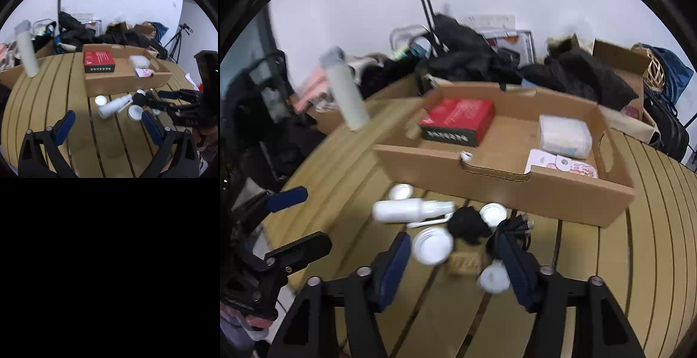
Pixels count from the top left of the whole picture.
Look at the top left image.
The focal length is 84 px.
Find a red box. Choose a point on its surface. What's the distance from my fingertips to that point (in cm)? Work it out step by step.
Where the fingertips would meet: at (108, 109), depth: about 13.1 cm
Red box: at (98, 60), depth: about 28.4 cm
Ahead = object depth - fingertip depth = 28.4 - 13.1 = 15.3 cm
Right of the fingertips: about -3.2 cm
Down from the fingertips: about -12.8 cm
Distance = sqrt(ahead^2 + right^2 + down^2) = sqrt(15.3^2 + (-3.2)^2 + (-12.8)^2) = 20.2 cm
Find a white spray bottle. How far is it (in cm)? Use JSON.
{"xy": [114, 106], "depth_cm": 18.5}
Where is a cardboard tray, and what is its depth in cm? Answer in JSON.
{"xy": [122, 83], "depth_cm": 21.3}
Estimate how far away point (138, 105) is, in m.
0.206
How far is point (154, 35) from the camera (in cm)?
76.0
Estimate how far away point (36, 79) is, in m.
0.234
